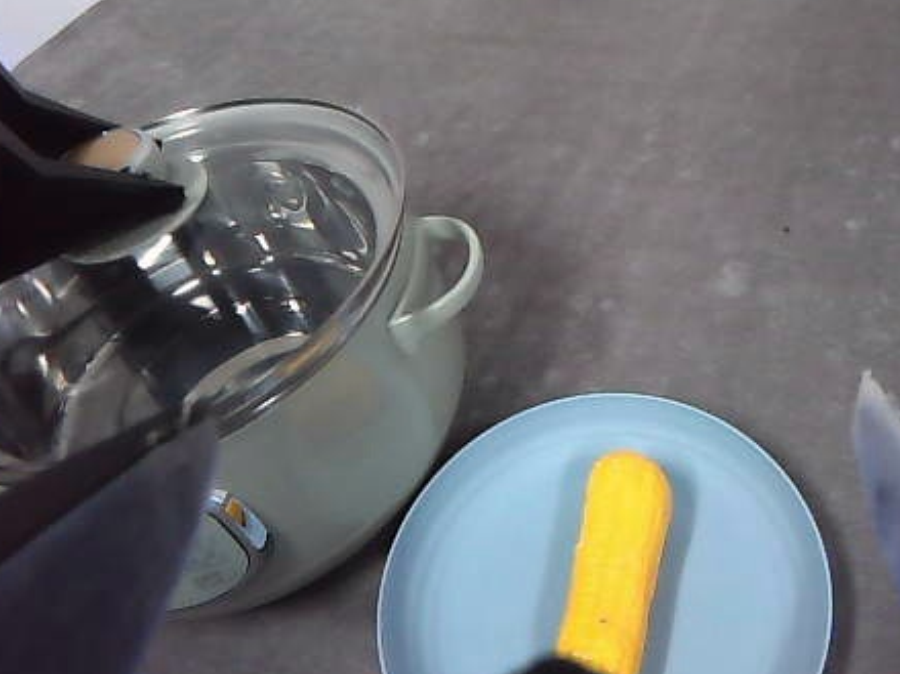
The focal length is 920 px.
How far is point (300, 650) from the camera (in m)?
0.436
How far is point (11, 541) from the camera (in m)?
0.086
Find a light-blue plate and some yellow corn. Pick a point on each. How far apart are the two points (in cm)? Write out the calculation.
Light-blue plate: at (478, 568), depth ≈ 44.3 cm
Yellow corn: at (630, 492), depth ≈ 41.9 cm
Gap across the image ≈ 8.2 cm
Depth gap = 44.3 − 41.9 = 2.4 cm
Distance = √(gap across the image² + depth gap²) = √(8.2² + 2.4²) = 8.5 cm
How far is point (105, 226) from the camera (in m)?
0.400
